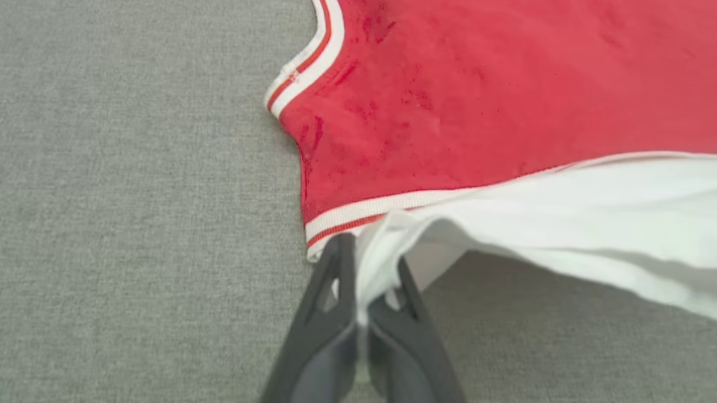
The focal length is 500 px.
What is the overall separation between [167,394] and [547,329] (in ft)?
0.477

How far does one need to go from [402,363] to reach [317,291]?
0.021 m

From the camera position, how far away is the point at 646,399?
0.184 metres

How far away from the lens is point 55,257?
19.2cm

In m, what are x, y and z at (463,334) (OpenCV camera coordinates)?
(0.040, 0.051, 0.190)

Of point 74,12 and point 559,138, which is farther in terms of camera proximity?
point 74,12

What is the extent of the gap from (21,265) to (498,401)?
19.1cm

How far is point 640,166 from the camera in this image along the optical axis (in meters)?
0.139

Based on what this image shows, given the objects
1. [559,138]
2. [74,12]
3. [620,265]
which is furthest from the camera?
[74,12]

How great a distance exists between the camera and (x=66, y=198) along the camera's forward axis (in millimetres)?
207

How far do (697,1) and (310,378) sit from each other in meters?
0.388

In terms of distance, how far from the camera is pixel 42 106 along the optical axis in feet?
0.781

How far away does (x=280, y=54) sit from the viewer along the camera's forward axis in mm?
272

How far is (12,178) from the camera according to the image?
0.211m

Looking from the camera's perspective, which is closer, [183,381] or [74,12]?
[183,381]

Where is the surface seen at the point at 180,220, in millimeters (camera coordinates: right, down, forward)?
(-75, 8, 205)

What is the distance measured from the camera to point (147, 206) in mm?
208
